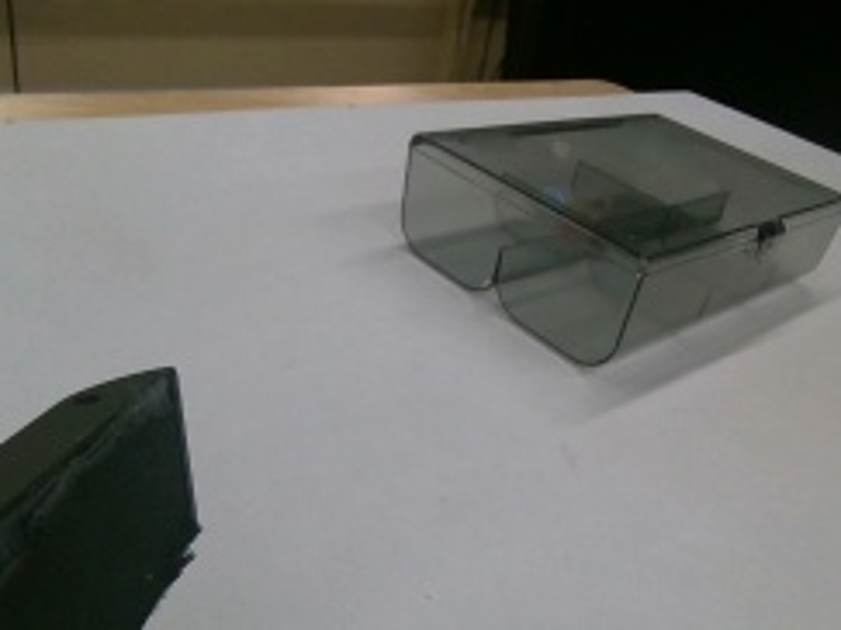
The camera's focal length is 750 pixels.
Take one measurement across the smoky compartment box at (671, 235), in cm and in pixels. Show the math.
Actual span ≈ 20.4 cm
Edge pixels: (415, 255), (840, 222)
Span in the image = √((840 − 415)² + (255 − 222)²) = 426 px
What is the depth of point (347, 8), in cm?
165.8
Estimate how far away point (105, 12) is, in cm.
136.9
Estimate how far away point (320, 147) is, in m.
0.418
